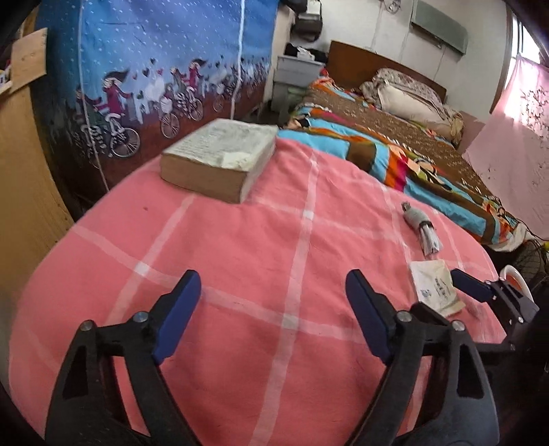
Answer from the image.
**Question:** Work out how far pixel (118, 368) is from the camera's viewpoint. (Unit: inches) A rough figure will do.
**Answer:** 3 inches

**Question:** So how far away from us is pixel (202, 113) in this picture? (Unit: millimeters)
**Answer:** 775 millimeters

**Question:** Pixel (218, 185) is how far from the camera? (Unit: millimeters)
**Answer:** 179 millimeters

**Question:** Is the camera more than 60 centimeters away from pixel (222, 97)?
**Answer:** yes

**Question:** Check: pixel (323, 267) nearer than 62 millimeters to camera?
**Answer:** no

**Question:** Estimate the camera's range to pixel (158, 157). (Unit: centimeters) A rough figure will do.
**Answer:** 22 centimeters

